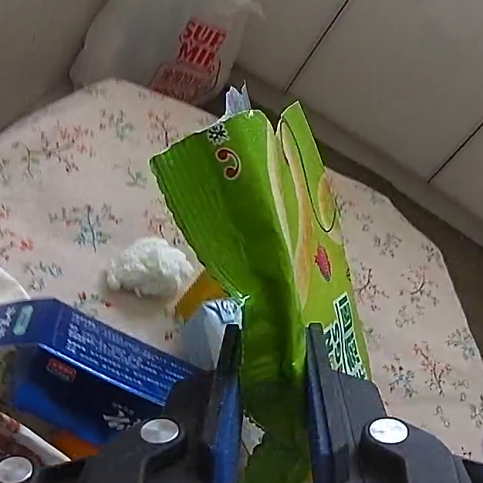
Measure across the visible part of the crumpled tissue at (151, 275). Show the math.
True size ~ 4.7 cm
Edges: (145, 298), (163, 238)
Size in the image = sqrt((163 - 145)**2 + (298 - 238)**2) = 63 px
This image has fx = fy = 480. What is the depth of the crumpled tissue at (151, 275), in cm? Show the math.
Depth = focal length * true size / size in the image = 480 * 4.7 / 63 = 35.8 cm
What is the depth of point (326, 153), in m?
1.12
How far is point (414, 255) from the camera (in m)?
0.56
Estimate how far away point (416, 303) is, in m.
0.50
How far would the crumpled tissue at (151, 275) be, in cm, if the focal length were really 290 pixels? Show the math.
Depth = focal length * true size / size in the image = 290 * 4.7 / 63 = 21.6 cm
